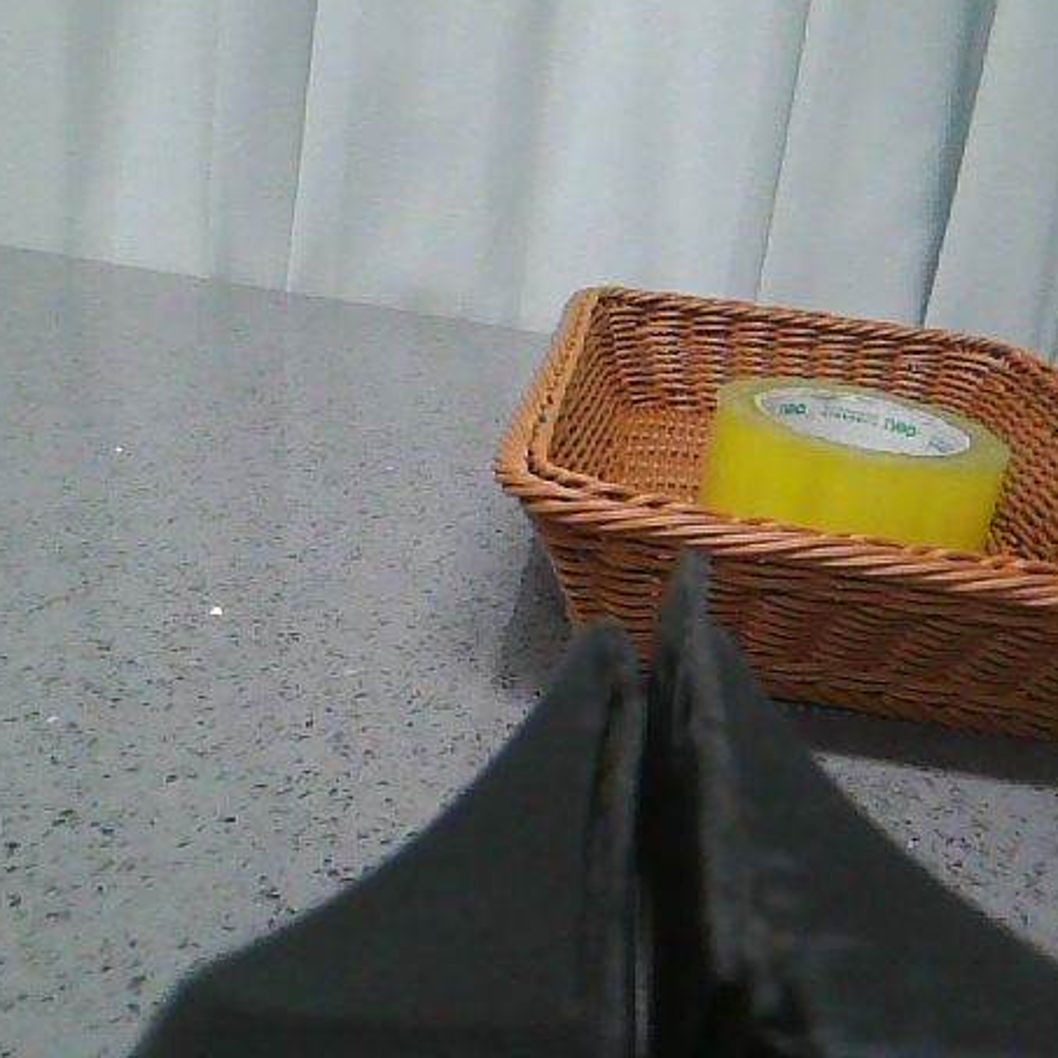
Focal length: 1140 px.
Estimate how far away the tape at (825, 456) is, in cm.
40.3
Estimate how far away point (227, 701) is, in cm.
30.2
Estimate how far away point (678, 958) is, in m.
0.08
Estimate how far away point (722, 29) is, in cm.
72.1
